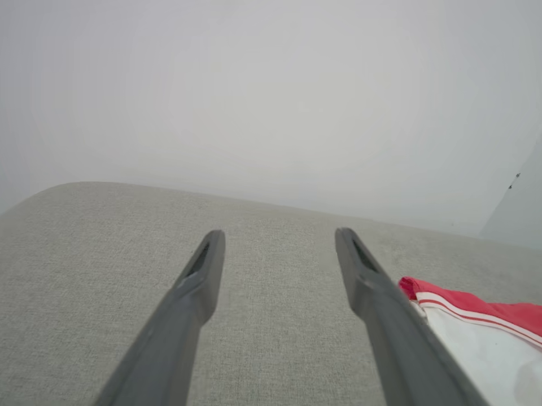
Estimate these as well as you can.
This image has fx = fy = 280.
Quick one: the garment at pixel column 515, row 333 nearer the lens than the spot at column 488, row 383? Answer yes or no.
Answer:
No
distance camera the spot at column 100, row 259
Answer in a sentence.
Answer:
It's 314 mm away.
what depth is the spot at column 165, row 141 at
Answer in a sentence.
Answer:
The depth is 614 mm.
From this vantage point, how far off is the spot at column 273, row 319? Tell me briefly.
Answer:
273 mm from the camera.
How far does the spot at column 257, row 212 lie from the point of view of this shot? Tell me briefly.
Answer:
Approximately 461 mm.
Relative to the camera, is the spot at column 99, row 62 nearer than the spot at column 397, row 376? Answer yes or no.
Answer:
No
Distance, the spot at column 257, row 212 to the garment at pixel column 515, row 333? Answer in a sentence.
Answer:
That's roughly 354 mm.
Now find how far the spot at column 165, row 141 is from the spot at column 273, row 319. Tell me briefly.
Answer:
Roughly 481 mm in a straight line.
